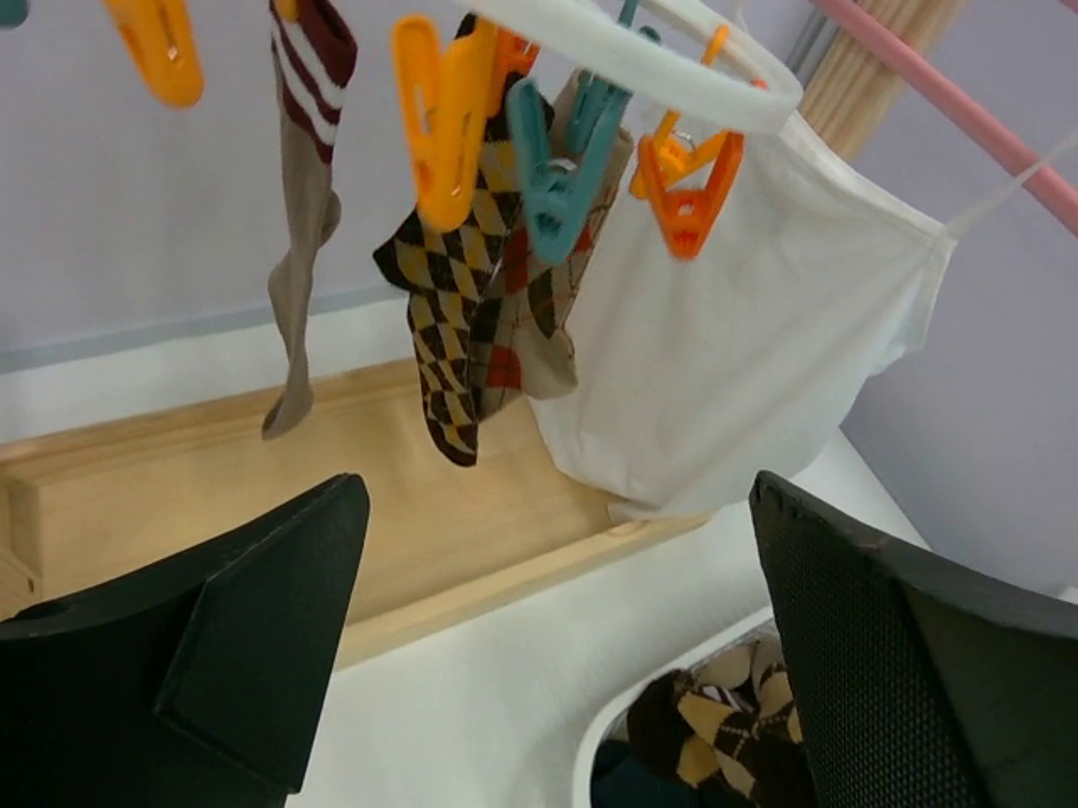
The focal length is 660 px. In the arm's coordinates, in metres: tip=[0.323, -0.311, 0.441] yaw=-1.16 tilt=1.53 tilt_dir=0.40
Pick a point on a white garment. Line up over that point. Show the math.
White garment: at (725, 356)
Spot straight below the gripper: (414, 774)
Offset right in the picture ≈ 0.180 m
Offset up in the picture ≈ 0.252 m
Picture right, in the arm's axes = (cos(yaw), sin(yaw)) = (cos(-1.16), sin(-1.16)) = (0.399, -0.917)
Picture up, in the arm's axes = (-sin(yaw), cos(yaw)) = (0.917, 0.399)
Move = offset right × picture right + offset up × picture up = 0.180 × (0.399, -0.917) + 0.252 × (0.917, 0.399) = (0.303, -0.065) m
New position = tip + move = (0.323, -0.311) + (0.303, -0.065) = (0.626, -0.376) m
Length of the move = √(0.303² + (-0.065)²) = 0.310 m
Lined up already (within 0.02 m)? 0.310 ≥ 0.02, so no
